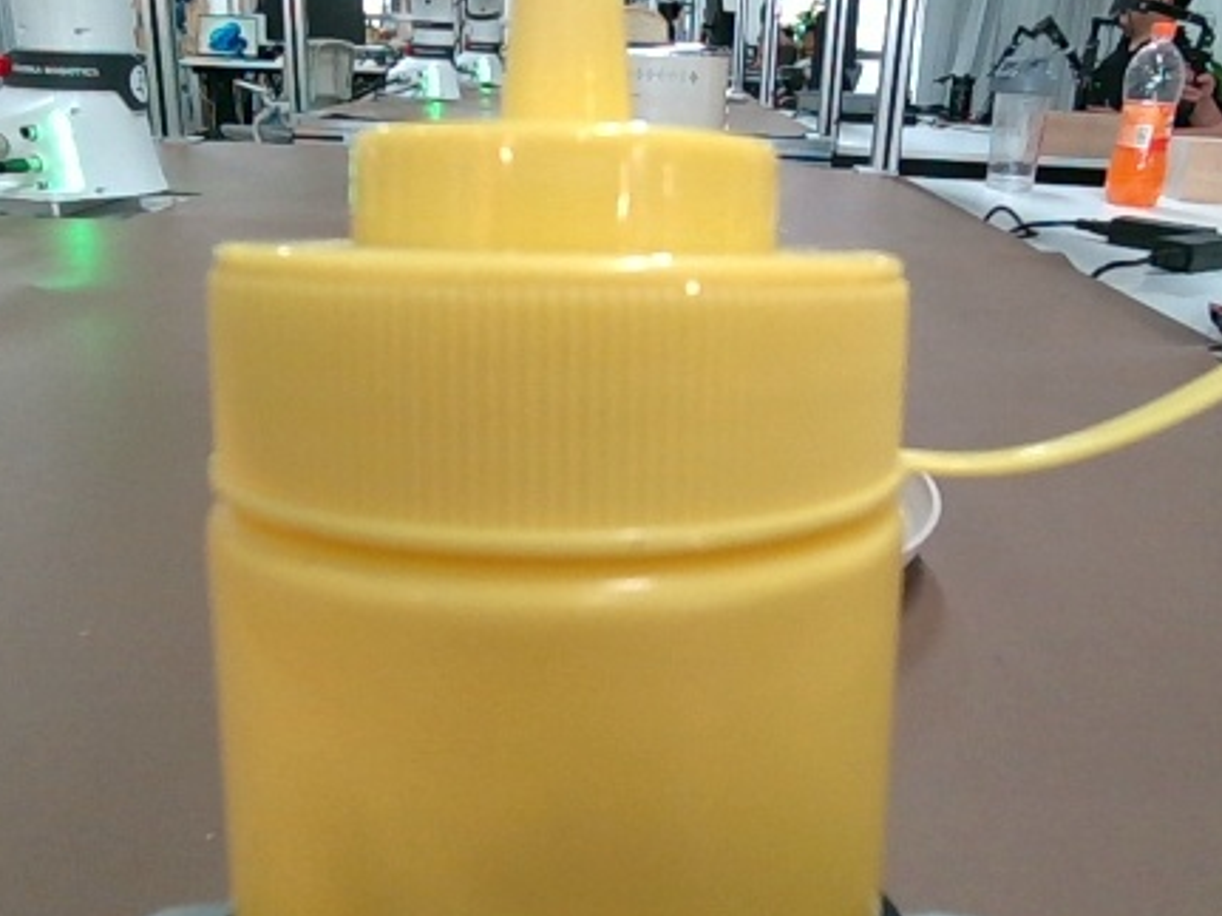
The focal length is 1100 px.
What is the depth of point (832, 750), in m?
0.094
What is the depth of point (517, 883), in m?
0.086
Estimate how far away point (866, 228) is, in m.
1.209
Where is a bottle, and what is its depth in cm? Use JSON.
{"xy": [557, 526], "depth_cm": 8.2}
